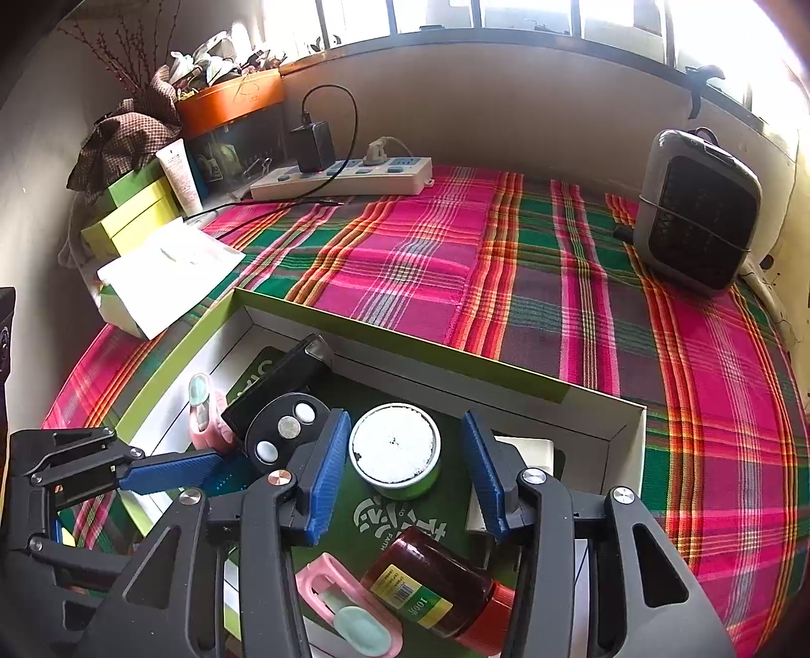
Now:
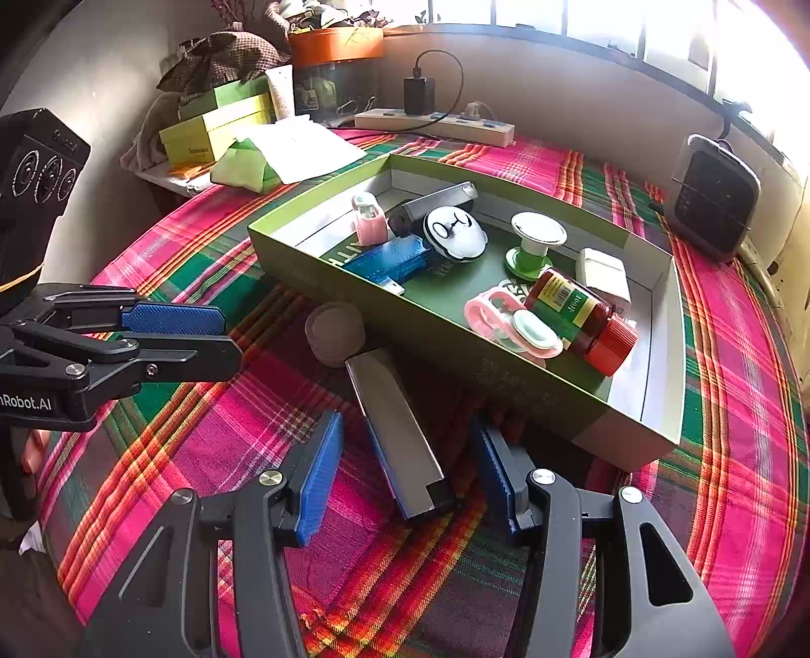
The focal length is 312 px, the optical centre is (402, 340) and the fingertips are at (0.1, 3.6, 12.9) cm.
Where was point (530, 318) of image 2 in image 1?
[358, 620]
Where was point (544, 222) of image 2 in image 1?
[406, 432]
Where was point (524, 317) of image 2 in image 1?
[350, 619]
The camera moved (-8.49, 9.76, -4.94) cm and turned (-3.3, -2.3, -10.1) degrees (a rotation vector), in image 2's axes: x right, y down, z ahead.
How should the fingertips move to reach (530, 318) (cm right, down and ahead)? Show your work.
Same point in image 1: (358, 620)
Lens distortion: too large to triangulate
Estimated depth ~ 12.9 cm
Right of the camera ~ 5.6 cm
Down from the camera ~ -0.9 cm
Offset = (right, down, depth) - fingertips = (5.6, -0.9, 12.9) - (0.1, 3.6, 12.9) = (5.5, -4.5, 0.0) cm
Between the fingers? no
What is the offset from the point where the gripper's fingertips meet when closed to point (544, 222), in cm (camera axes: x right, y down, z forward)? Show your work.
Same point in image 1: (406, 432)
Lens distortion: too large to triangulate
Estimated depth ~ 16.6 cm
Right of the camera ~ 8.6 cm
Down from the camera ~ -7.2 cm
Offset = (right, down, depth) - fingertips = (8.6, -7.2, 16.6) - (0.1, 3.6, 12.9) = (8.5, -10.8, 3.7) cm
Between the fingers? no
